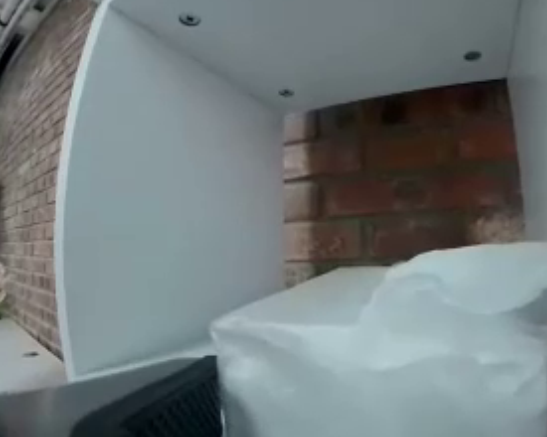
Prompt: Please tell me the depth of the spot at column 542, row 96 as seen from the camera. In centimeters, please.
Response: 12.0 centimeters

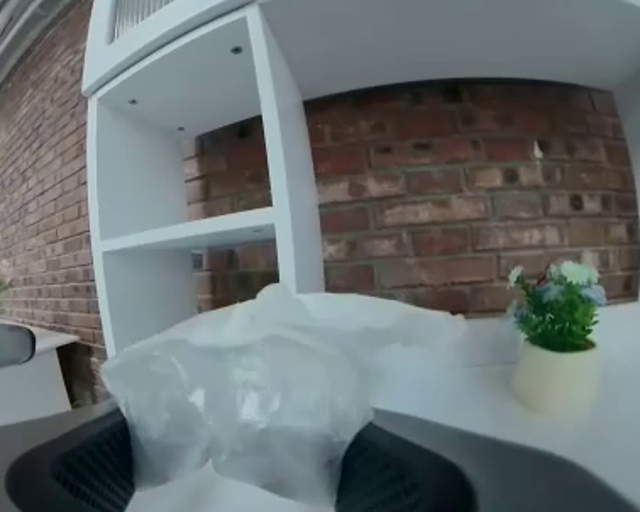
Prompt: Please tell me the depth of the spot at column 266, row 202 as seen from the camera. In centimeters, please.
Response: 54.8 centimeters

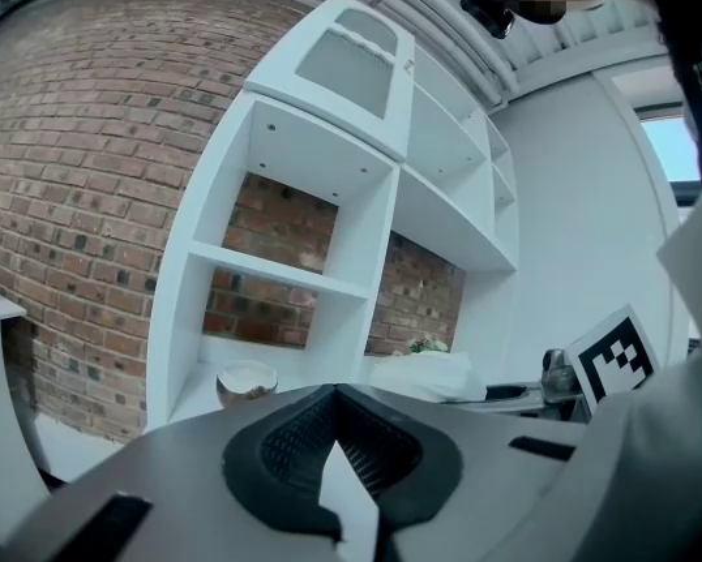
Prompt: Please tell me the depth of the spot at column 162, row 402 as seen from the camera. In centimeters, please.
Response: 15.5 centimeters

